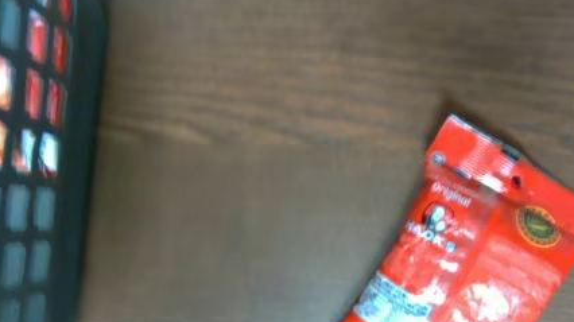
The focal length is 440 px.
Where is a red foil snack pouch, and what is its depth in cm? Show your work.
Position in the image: (499, 228)
Edge pixels: (398, 237), (537, 316)
Size in the image = √((537 - 398)² + (316 - 237)²) = 160 px
Real size ≈ 9.4 cm
Distance from the camera = focal length × real size / size in the image = 440 × 9.4 / 160 = 25.9 cm
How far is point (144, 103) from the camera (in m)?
0.340
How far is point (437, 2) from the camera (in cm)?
29.6
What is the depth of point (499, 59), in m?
0.287
